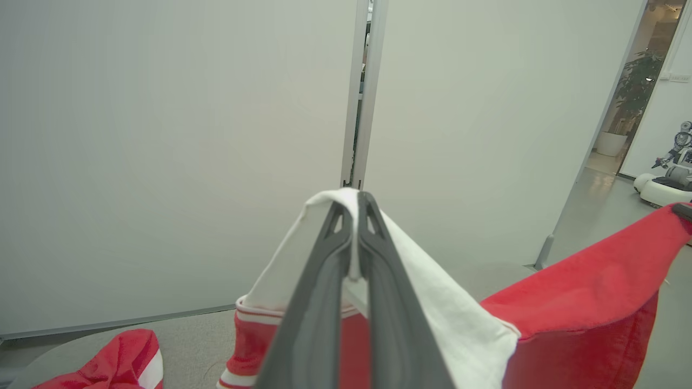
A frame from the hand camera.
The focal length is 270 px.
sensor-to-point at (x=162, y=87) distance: 0.582 m.
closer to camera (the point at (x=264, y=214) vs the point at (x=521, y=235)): The point at (x=264, y=214).
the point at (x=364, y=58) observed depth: 0.718 m.
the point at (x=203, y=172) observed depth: 0.676 m.
